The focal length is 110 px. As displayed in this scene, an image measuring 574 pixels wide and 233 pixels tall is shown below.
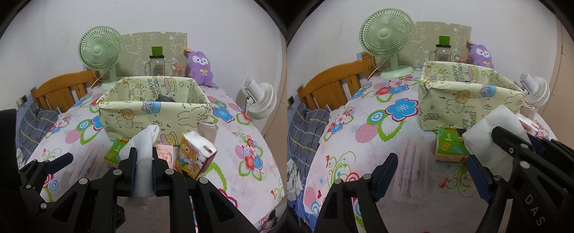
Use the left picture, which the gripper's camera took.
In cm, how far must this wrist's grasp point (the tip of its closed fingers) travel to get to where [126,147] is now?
2.5

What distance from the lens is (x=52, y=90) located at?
0.705 metres

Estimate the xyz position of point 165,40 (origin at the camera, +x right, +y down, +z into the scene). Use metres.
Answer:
(0.132, -0.463, 0.483)

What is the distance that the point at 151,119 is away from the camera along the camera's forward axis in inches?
6.91

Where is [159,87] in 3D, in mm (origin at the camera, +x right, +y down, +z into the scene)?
(44, -94, 286)

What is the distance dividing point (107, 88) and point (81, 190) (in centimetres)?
53.4

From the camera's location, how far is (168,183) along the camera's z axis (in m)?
0.068

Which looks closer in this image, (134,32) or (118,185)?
(118,185)

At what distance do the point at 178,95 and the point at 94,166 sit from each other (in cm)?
26.3

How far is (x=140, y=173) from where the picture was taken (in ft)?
0.272

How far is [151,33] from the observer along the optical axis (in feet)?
1.536

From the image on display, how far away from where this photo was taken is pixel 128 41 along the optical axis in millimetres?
510

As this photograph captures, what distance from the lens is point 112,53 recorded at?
379 millimetres

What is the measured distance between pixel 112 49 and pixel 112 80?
0.644 ft

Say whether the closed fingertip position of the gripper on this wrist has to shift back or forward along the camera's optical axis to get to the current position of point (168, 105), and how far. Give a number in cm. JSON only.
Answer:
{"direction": "forward", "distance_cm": 2.4}

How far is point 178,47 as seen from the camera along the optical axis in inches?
19.58

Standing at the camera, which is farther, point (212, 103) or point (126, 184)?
point (212, 103)

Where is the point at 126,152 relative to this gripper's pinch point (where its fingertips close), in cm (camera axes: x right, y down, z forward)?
(-2.2, 0.2, 0.6)

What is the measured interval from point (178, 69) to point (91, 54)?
16.63 inches

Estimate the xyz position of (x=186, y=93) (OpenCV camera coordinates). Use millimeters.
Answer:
(120, -80, 276)

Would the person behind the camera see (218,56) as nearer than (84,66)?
Yes

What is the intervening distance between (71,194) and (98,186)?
0.021 metres

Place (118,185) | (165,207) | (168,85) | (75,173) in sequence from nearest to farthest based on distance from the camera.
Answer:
(118,185), (165,207), (75,173), (168,85)

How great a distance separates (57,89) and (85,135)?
2.588 feet

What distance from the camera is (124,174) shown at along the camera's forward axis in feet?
0.249

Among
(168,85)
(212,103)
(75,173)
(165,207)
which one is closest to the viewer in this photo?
(165,207)

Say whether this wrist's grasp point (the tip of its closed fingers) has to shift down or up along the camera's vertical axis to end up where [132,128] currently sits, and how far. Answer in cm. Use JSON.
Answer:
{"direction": "up", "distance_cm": 2.5}
